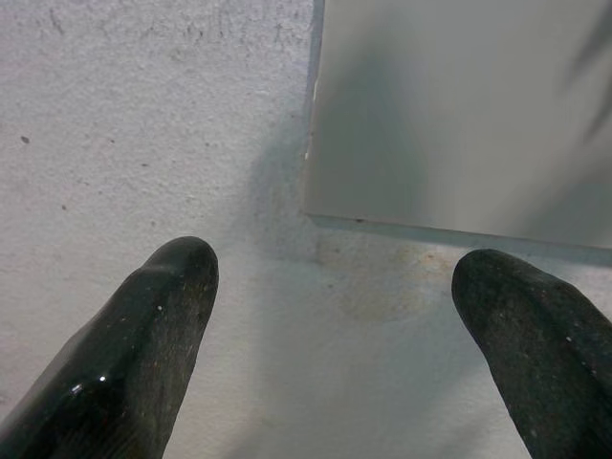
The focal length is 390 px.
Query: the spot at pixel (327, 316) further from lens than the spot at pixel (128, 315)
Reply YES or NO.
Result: YES.
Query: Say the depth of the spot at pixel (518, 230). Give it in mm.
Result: 158
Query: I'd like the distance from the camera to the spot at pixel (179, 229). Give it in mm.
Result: 172
